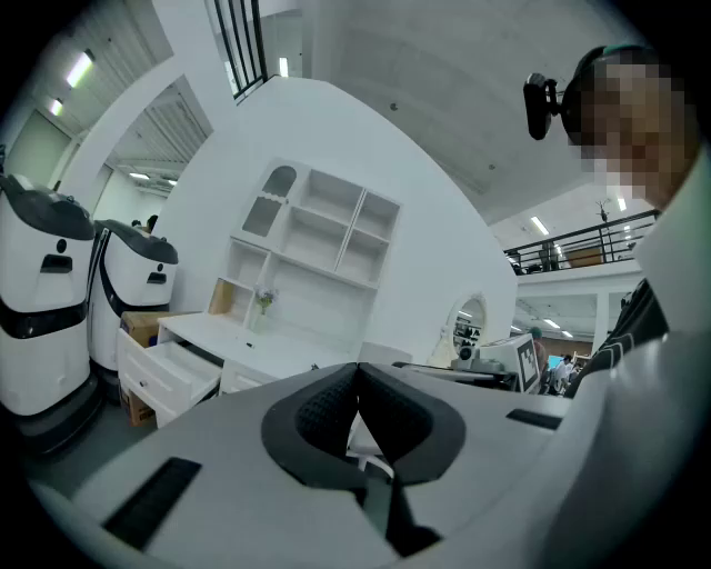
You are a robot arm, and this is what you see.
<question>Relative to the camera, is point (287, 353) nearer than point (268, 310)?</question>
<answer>yes</answer>
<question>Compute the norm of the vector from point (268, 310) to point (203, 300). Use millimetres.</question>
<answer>575 mm</answer>
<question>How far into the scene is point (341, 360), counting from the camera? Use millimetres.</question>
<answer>1023 mm</answer>
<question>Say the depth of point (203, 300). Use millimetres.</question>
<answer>1061 mm</answer>
